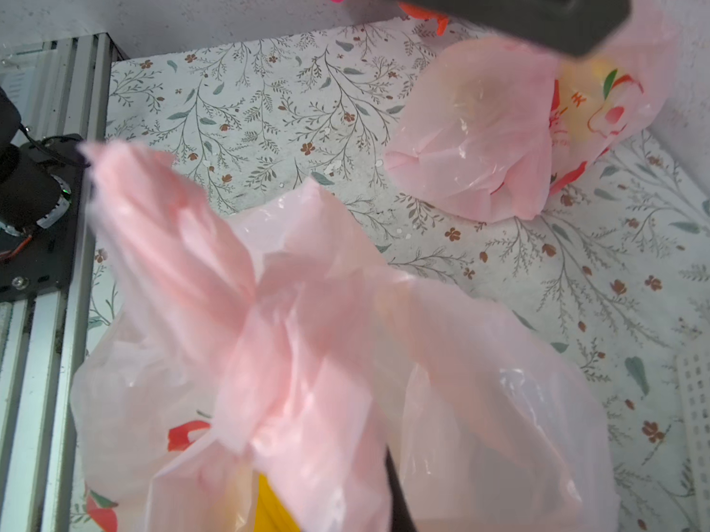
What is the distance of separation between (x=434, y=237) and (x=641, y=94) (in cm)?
25.0

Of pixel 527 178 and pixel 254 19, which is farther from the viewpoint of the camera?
pixel 254 19

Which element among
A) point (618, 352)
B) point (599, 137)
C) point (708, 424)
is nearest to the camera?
point (708, 424)

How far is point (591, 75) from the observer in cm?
32.6

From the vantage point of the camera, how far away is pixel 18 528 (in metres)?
0.254

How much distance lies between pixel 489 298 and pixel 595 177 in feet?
0.737

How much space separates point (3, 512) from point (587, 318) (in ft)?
1.734

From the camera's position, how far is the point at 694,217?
37.5 cm

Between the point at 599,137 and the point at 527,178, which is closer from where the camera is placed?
the point at 527,178

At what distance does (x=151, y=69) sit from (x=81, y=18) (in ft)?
0.465

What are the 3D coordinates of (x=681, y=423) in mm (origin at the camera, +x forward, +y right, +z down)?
(286, 292, 131)

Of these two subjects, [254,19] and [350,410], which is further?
[254,19]

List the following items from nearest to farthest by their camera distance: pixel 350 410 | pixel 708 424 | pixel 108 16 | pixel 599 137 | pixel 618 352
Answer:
pixel 350 410
pixel 708 424
pixel 618 352
pixel 599 137
pixel 108 16

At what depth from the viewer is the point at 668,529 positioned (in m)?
0.254

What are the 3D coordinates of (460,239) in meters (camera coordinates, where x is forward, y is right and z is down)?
(0.358, 0.119, -0.029)

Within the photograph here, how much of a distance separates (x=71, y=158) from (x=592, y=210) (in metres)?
0.630

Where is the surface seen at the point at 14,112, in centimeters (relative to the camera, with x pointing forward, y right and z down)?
(28.5, -30.4, -12.8)

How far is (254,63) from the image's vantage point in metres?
0.478

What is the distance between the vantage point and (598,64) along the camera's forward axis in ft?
1.046

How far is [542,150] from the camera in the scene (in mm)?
292

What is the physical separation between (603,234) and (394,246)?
9.55 inches

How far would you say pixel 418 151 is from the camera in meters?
0.337

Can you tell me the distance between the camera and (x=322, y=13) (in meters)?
0.557
